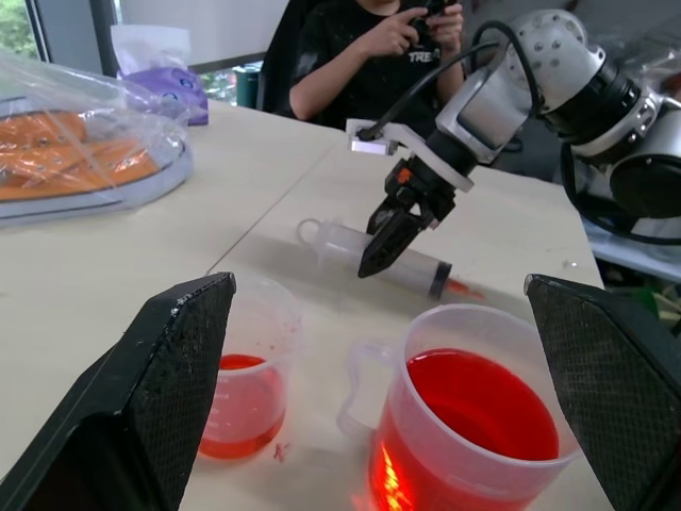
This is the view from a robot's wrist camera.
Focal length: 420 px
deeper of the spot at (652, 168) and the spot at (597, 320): spot at (652, 168)
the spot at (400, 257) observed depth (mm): 389
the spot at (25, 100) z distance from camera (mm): 394
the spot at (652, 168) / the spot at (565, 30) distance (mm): 113
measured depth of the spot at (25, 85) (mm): 390
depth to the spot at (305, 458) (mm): 248
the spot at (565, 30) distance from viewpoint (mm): 281
